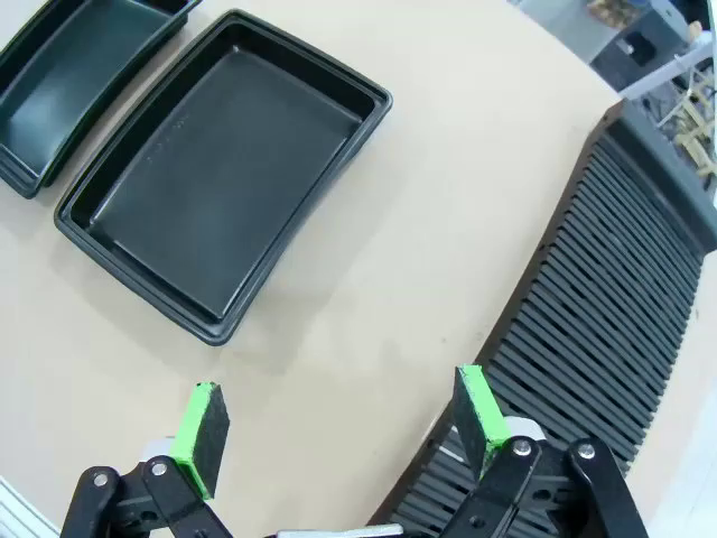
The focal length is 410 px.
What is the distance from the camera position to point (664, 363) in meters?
0.284

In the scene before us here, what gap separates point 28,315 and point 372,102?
0.904 ft

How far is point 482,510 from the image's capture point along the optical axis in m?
0.072

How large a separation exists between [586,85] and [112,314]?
45.3 centimetres

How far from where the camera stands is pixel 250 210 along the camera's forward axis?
24.6cm

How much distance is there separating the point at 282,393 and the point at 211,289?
77 millimetres

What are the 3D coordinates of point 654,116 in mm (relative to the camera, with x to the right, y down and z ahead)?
(1365, -756, 1416)

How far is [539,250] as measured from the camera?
0.921 feet

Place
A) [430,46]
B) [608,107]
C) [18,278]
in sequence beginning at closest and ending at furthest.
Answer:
[18,278]
[430,46]
[608,107]

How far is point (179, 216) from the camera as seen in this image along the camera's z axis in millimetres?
236

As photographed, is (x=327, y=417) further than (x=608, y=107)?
No

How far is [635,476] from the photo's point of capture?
283mm

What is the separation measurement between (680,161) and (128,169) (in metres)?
0.455

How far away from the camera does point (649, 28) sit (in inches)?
44.52

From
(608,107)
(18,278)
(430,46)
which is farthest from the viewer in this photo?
(608,107)

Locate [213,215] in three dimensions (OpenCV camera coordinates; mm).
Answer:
(-92, -40, 241)

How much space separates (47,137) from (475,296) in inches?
13.20

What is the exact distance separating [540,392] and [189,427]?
23.1 centimetres

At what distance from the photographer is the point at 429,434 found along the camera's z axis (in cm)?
25.4

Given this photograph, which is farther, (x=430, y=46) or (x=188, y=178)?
(x=430, y=46)

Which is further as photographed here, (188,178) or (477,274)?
(477,274)

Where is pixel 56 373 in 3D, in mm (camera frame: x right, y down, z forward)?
(-201, 63, 209)

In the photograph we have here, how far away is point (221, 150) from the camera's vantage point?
24.7 centimetres
